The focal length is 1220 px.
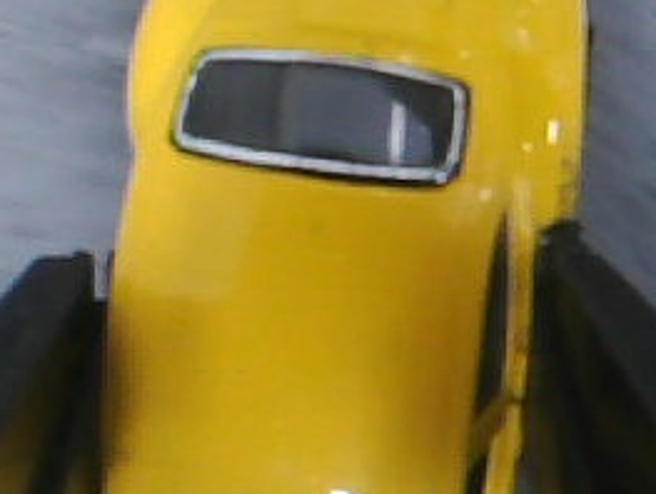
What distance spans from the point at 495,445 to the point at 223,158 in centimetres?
3.6

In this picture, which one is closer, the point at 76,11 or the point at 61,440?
the point at 61,440

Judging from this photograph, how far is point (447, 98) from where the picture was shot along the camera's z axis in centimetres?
11.0

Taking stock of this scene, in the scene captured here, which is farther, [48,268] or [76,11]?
[76,11]

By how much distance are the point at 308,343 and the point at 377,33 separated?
29 millimetres

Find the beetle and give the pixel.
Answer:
(350,260)

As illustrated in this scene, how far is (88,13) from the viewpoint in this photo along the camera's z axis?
206 mm

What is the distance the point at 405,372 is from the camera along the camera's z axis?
0.109 metres

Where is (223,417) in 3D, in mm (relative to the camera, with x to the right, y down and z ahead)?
(-9, 15, 110)

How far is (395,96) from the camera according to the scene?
11.0 centimetres

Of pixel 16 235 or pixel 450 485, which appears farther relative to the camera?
pixel 16 235

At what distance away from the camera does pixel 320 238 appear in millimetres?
109

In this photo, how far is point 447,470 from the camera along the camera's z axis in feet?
0.360

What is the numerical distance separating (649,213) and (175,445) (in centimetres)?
9.4

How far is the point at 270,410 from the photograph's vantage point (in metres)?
0.109

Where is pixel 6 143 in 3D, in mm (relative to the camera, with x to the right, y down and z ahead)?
(-57, -18, 218)

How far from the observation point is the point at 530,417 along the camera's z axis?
4.70 inches
